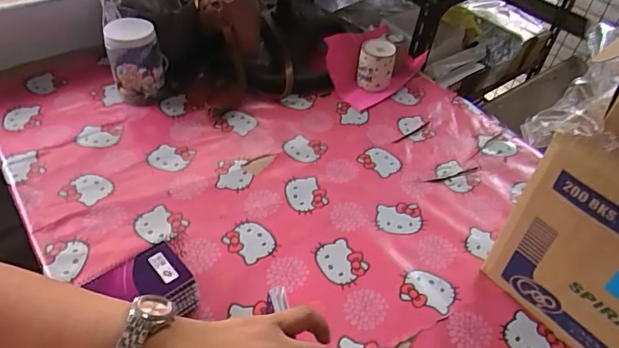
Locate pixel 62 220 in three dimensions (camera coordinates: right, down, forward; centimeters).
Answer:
(-40.5, 7.6, 75.5)

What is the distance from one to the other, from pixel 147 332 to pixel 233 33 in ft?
2.691

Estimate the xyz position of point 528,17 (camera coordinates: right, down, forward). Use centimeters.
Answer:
(79.6, -57.1, 167.6)

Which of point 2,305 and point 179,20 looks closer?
point 2,305

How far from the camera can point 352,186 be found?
853mm

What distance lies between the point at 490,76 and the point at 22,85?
1280mm

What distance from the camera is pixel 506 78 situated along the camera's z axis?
160.9cm

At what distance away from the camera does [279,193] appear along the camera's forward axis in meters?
0.832

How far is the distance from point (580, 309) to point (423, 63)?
706 mm

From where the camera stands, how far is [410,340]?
649 mm

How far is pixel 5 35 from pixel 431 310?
1021mm

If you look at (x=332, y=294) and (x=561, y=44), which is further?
(x=561, y=44)

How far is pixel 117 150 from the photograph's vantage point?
89.7cm

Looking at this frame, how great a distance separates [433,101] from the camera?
41.50 inches

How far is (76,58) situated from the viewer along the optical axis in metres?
1.054

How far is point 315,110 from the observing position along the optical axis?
3.347 feet

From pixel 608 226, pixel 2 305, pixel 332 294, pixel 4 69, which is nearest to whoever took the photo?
pixel 2 305

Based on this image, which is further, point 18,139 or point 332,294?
point 18,139

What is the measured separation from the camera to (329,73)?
1069 mm

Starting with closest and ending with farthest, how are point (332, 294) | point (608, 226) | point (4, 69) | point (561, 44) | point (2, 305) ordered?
point (2, 305) → point (608, 226) → point (332, 294) → point (4, 69) → point (561, 44)

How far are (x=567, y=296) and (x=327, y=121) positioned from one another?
1.827 feet

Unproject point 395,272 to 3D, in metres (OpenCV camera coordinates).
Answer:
(0.136, 0.157, 0.729)

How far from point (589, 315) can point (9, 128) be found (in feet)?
3.447
